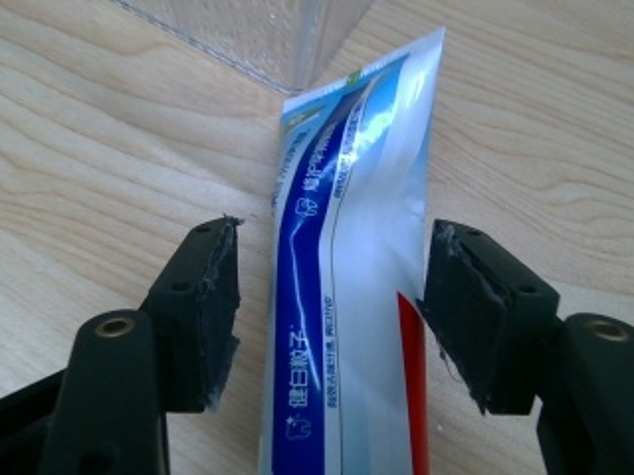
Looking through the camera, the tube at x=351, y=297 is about 0.098 m away.
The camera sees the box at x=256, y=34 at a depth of 0.150 m.
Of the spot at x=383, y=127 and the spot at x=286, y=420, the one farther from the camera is the spot at x=383, y=127.
